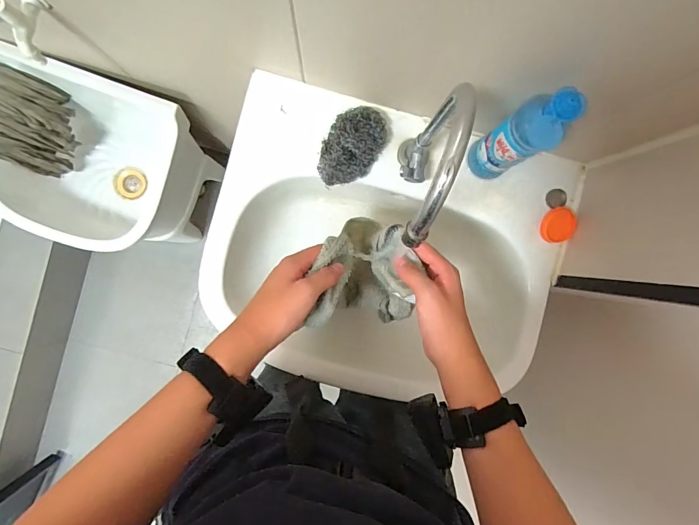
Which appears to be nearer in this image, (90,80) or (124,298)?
(90,80)

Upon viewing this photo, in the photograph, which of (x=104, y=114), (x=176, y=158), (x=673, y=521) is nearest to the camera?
(x=673, y=521)

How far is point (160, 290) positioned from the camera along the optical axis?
1.501 meters

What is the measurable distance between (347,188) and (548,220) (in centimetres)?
35.0

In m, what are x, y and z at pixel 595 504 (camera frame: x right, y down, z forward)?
(0.355, 0.348, 0.549)

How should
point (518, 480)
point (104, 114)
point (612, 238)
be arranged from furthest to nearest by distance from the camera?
point (104, 114), point (612, 238), point (518, 480)

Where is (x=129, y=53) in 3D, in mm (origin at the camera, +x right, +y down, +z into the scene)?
(-428, -405, 740)

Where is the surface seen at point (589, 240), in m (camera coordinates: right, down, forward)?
(0.386, -0.035, 0.614)

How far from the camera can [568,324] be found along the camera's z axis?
0.658m

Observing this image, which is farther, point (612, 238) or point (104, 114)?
point (104, 114)

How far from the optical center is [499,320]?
0.657 meters

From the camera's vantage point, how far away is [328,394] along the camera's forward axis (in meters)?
0.904

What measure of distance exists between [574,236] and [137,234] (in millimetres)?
888

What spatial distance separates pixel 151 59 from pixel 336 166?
0.500 meters

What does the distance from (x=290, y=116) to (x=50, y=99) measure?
67.1cm

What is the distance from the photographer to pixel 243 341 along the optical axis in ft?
1.203

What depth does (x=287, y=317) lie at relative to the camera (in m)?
0.381

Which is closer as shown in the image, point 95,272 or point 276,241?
point 276,241

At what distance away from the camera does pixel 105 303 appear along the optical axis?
140.9 cm

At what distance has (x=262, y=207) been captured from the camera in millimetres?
663

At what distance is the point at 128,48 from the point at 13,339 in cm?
97.8

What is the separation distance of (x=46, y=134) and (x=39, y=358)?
74.7cm

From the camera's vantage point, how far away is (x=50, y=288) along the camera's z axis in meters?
1.194
